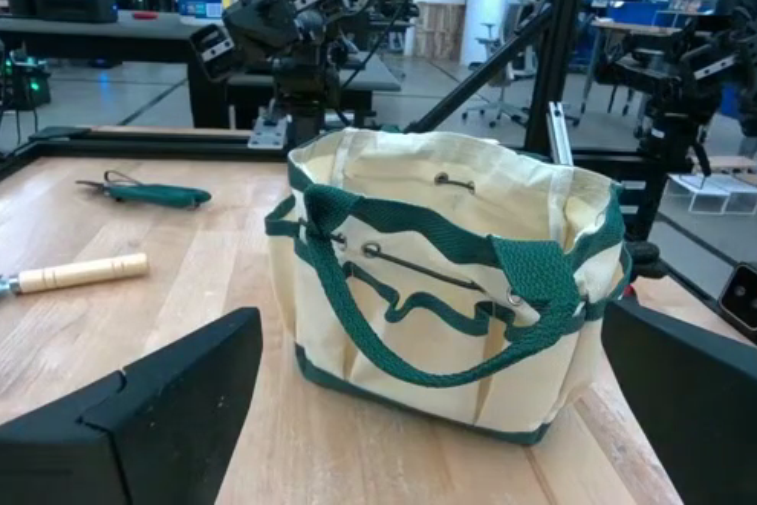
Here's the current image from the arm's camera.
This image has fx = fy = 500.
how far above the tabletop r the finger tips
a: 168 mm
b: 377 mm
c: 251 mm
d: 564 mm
a: 168 mm
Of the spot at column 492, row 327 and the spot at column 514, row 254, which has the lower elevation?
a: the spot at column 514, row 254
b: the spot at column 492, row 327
b: the spot at column 492, row 327
